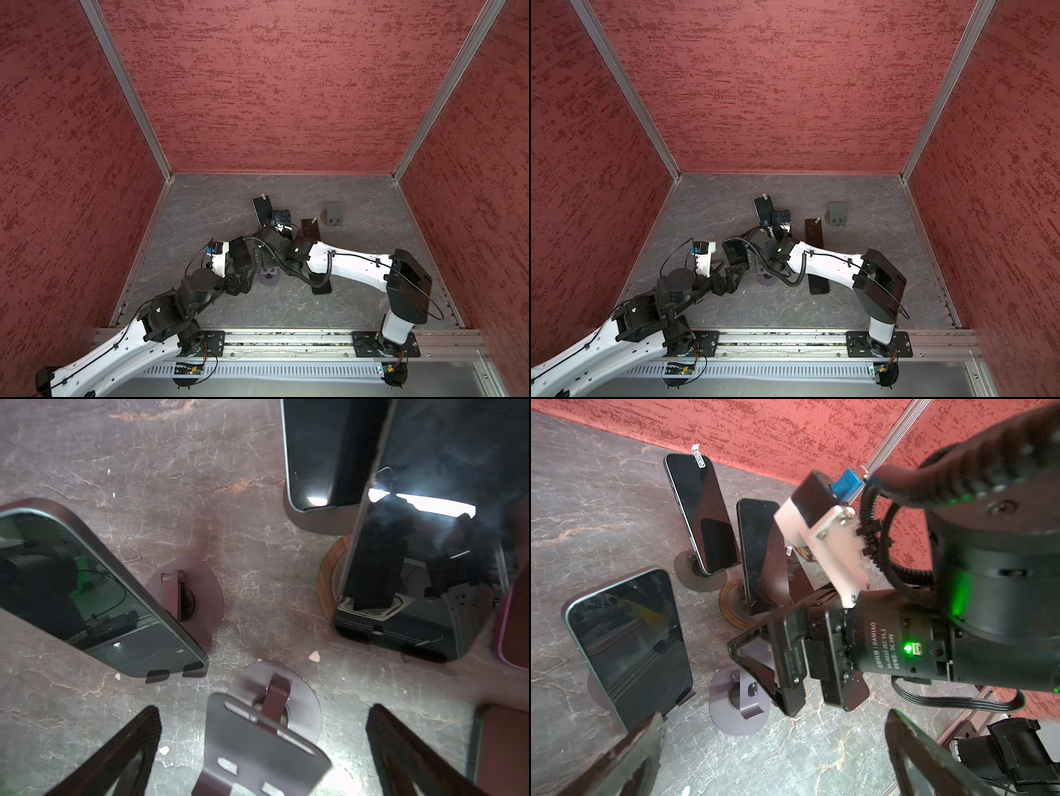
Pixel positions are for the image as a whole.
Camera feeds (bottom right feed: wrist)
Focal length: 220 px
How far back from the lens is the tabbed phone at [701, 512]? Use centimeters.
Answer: 28.8 centimeters
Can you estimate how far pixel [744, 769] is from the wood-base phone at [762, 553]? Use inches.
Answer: 9.6 inches
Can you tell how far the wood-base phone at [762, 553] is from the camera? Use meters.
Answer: 0.307 meters
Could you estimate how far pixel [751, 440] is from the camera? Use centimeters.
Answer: 58.3 centimeters
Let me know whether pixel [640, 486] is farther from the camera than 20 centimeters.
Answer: yes
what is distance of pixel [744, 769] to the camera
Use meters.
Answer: 0.249 meters
